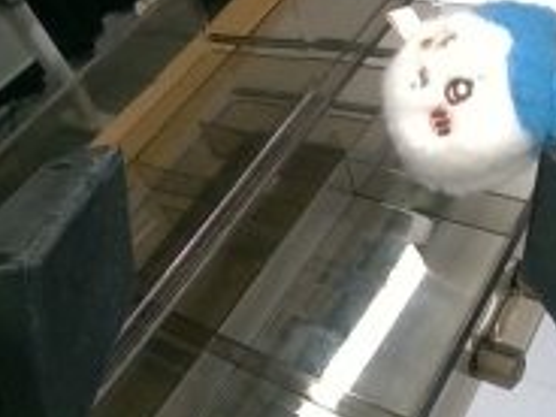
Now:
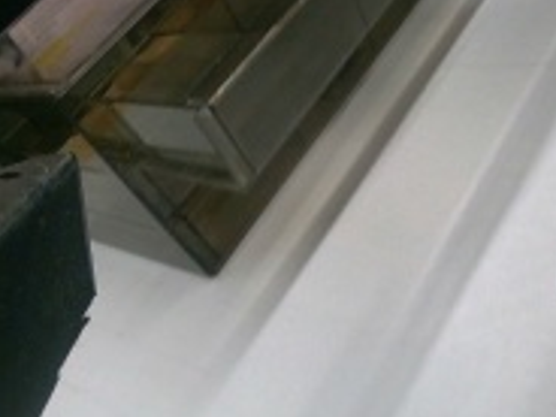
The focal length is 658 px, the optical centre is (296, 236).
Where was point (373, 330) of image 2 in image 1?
out of view
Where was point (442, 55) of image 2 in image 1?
hidden
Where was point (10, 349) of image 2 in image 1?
on the gripper
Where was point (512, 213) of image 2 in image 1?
out of view
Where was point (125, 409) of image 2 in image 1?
out of view
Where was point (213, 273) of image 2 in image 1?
out of view
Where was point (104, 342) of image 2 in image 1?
out of view
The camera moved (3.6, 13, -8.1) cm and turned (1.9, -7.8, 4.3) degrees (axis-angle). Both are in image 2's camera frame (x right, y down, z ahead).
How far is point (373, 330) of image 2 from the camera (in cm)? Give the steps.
In image 1: out of view, so can't triangulate
Depth by eye ≈ 23.2 cm
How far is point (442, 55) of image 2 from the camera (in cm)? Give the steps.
In image 1: hidden, so can't triangulate
Depth by eye ≈ 32.3 cm
